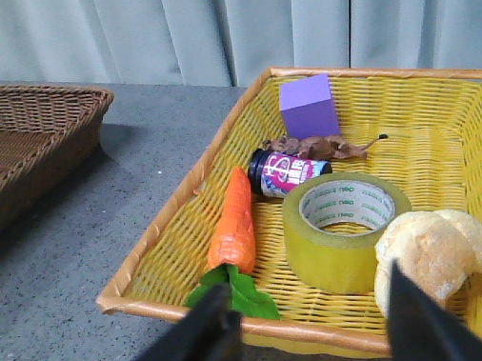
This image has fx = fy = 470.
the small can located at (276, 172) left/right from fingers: left: 31 mm
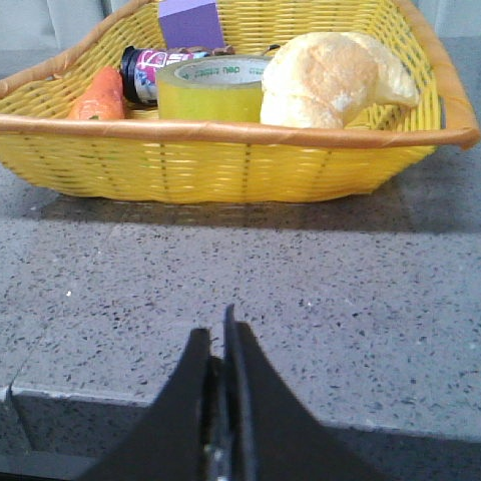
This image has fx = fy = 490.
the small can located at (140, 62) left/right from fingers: left: 70 mm
